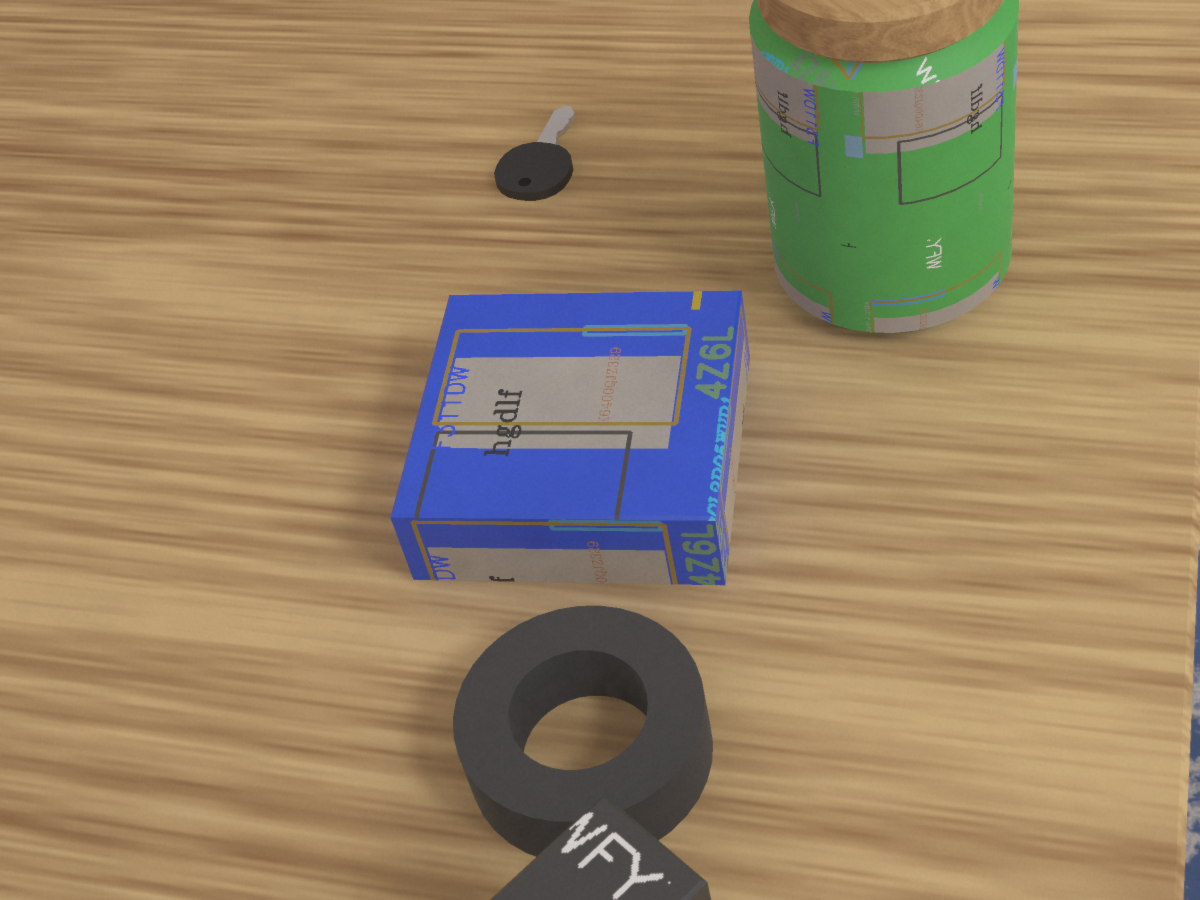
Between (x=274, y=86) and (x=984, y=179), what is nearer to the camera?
(x=984, y=179)

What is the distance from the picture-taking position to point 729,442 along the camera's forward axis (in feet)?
1.487

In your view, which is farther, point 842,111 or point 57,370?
point 57,370

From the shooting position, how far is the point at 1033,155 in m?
0.536

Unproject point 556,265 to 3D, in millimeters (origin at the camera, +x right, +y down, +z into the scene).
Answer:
(-13, -55, 535)

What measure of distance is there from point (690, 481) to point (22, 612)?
0.183 meters

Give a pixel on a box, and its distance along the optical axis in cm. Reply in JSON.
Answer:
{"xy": [578, 440], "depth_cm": 45.0}

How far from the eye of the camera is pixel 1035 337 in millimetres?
487

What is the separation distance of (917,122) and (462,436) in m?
0.137

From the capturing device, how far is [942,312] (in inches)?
19.06

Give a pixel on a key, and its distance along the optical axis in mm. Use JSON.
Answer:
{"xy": [538, 163], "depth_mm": 562}

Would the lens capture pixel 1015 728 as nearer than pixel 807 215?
Yes

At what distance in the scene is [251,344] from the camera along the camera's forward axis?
53.2 cm

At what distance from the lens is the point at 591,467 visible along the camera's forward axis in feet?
1.455

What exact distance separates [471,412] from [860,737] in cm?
12.9

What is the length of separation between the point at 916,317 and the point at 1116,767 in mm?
139

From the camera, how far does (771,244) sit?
0.527m

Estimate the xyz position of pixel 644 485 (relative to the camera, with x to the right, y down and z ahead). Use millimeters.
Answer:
(11, 9, 437)

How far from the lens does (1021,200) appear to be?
0.524 m
